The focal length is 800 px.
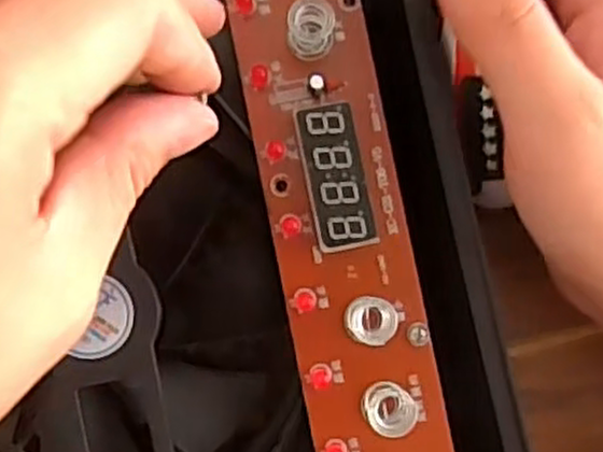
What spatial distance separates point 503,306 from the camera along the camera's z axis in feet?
0.93

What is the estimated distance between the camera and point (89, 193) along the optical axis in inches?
6.82

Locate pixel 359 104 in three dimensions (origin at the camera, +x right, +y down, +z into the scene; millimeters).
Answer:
(17, -36, 238)

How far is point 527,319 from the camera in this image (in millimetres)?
285

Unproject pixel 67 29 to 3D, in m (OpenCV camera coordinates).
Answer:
(-0.041, -0.034, 0.141)

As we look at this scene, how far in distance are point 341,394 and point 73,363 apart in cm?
7.9

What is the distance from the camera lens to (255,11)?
9.44 inches

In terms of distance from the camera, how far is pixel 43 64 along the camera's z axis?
138 mm

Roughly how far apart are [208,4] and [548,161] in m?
0.10

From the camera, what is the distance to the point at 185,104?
0.617 ft

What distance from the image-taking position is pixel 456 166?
232 mm

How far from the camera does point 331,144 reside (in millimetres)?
230

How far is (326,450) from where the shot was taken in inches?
9.03

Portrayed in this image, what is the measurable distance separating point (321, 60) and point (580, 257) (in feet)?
0.31

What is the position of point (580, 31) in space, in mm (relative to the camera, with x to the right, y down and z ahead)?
(76, -53, 220)

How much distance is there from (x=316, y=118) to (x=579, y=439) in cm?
15.0

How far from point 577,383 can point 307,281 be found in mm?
113
